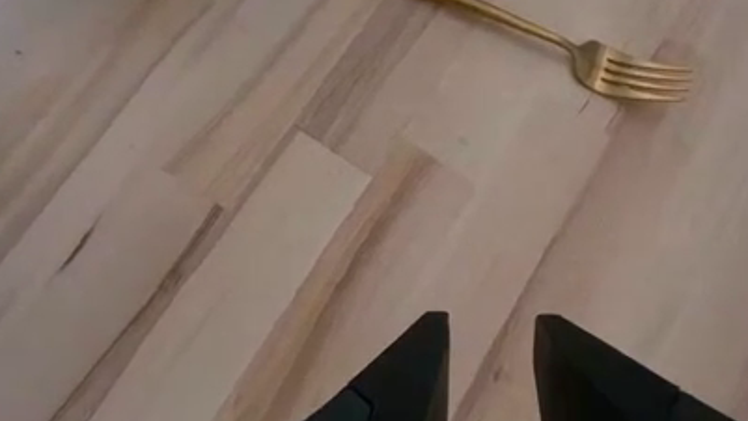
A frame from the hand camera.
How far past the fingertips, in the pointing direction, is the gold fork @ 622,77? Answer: roughly 0.236 m
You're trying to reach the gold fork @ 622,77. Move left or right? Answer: right
